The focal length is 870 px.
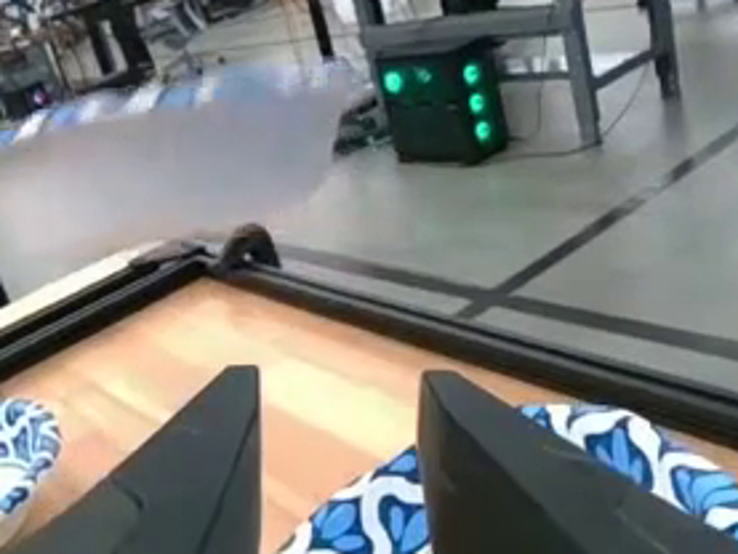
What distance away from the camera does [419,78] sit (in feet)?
11.66

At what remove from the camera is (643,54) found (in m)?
3.63

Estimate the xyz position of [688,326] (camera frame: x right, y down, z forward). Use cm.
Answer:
(73.6, 11.4, 211.7)

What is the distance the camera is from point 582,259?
8.335 ft

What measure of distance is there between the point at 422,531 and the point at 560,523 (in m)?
0.30

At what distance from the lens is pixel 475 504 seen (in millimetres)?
85

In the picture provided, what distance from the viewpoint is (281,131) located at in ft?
0.86

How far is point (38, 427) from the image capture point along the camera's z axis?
547mm

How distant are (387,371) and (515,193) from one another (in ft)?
8.55

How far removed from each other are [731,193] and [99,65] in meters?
3.67

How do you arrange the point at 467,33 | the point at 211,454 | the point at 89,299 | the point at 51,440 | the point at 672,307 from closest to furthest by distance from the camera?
1. the point at 211,454
2. the point at 51,440
3. the point at 89,299
4. the point at 672,307
5. the point at 467,33

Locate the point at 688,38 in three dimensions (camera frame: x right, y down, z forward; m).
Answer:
(1.505, -1.140, 4.297)

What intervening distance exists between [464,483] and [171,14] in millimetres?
5326

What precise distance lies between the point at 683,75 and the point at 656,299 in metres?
1.94

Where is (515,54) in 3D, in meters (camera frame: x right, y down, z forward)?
(0.595, -0.927, 3.673)

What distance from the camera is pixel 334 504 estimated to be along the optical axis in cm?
34.8

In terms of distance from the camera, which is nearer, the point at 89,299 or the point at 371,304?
the point at 371,304

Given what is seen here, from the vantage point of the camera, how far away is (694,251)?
7.994 ft

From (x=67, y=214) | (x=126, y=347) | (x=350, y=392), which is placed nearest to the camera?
(x=67, y=214)

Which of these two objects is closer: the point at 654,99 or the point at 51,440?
the point at 51,440

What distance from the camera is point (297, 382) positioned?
60.5 centimetres

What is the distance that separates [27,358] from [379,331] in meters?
0.32

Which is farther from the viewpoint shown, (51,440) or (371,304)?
(371,304)
